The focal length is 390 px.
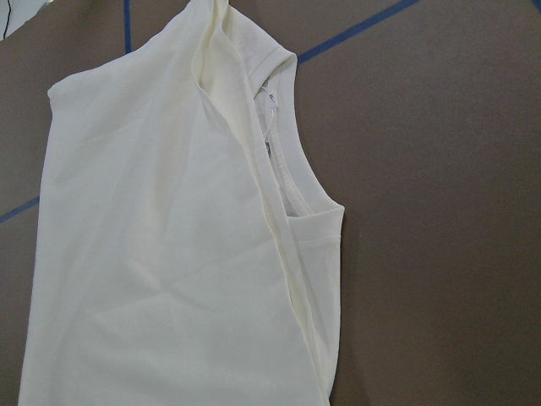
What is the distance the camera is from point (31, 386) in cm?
38.2

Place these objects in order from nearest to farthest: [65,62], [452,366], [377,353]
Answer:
[452,366], [377,353], [65,62]

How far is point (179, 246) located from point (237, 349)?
11.0 centimetres

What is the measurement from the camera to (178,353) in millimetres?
320

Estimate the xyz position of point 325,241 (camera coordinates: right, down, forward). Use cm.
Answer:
(4.0, 3.0, 29.5)

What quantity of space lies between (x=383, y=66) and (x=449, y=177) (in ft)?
0.378

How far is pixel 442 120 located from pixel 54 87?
534 mm

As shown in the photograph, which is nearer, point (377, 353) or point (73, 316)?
point (377, 353)

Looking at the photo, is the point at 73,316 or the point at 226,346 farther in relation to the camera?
the point at 73,316

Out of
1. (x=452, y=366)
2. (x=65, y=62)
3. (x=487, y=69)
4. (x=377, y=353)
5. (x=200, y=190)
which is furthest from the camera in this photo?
(x=65, y=62)

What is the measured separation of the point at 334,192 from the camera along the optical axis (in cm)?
30.9

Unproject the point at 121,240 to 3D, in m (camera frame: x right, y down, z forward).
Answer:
(-0.152, 0.039, 0.396)

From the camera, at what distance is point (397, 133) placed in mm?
302

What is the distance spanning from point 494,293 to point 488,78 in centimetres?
15.5

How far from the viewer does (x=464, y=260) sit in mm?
251

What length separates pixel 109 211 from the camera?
0.420 meters

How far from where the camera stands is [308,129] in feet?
1.118

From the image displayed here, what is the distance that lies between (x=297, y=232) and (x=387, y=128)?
108 millimetres

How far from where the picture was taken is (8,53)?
2.265 feet

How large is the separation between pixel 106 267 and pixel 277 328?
20.1cm

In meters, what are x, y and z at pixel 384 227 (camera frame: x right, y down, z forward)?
(0.081, 0.018, 0.282)

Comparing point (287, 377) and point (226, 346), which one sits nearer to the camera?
point (287, 377)

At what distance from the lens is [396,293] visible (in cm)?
26.3
